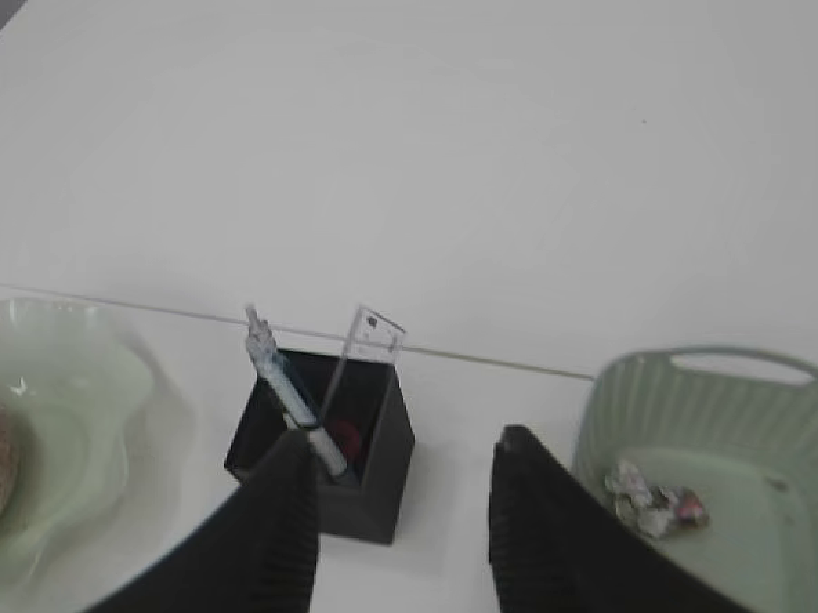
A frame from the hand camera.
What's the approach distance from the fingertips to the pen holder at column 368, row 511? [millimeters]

Looks like 175 mm.

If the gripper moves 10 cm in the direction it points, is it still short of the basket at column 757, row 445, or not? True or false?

true

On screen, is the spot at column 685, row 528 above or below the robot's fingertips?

In the shot, the spot at column 685, row 528 is below the robot's fingertips.

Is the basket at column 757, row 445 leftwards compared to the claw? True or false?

false

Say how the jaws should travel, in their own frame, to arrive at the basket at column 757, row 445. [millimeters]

Move the gripper 213 mm right, 167 mm down and 225 mm forward.

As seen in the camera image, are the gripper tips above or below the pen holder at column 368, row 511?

In the camera image, the gripper tips are above the pen holder at column 368, row 511.

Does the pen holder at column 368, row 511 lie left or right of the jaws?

Hmm, left.

